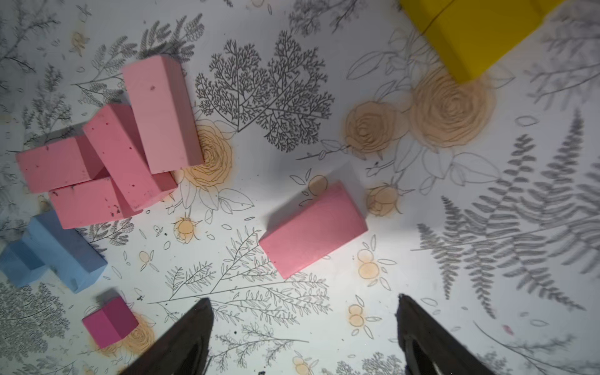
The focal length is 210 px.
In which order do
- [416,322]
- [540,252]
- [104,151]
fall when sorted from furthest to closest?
[104,151], [540,252], [416,322]

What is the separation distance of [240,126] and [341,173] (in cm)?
6.9

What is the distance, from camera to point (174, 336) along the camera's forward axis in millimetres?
72

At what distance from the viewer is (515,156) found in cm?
11.0

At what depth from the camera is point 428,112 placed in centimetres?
11.3

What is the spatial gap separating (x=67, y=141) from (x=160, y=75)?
0.087m

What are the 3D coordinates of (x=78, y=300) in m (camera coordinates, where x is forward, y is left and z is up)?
(0.195, 0.208, -0.096)

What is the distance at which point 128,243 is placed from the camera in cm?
17.0

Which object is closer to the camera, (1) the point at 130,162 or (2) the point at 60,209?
(1) the point at 130,162

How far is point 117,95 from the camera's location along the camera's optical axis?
0.145 m

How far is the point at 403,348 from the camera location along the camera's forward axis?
0.085 meters

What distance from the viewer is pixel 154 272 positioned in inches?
6.75

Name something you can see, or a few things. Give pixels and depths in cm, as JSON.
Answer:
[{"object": "floral tablecloth", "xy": [421, 227], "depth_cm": 12.6}, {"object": "lone pink brick", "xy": [313, 230], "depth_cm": 12.3}]

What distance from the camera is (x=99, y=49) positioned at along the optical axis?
0.140m

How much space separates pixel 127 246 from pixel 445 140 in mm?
238

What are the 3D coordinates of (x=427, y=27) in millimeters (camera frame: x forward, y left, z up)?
(99, -58, 71)

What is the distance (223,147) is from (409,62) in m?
0.117

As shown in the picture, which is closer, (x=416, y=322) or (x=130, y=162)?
(x=416, y=322)
